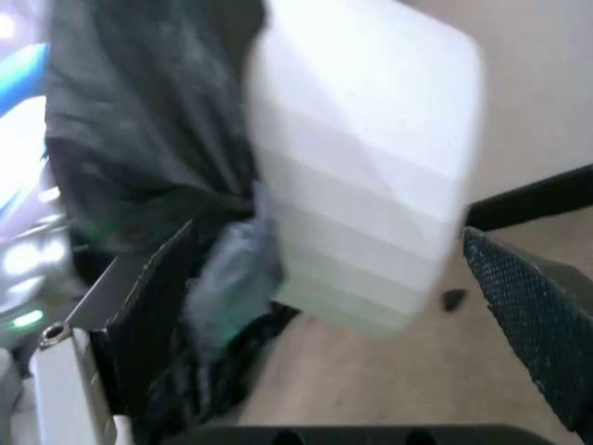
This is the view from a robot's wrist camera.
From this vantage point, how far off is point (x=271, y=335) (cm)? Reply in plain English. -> The camera sees point (x=271, y=335) at a depth of 99 centimetres.
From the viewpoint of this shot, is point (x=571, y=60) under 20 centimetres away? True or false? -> false
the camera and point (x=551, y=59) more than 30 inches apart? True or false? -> false
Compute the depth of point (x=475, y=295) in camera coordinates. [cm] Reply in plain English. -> Looking through the camera, point (x=475, y=295) is about 51 centimetres away.
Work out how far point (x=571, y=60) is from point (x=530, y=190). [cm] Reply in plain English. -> In the real scene, point (x=571, y=60) and point (x=530, y=190) are separated by 16 centimetres, point to point.
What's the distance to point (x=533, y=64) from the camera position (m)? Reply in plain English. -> Point (x=533, y=64) has a depth from the camera of 0.40 metres.
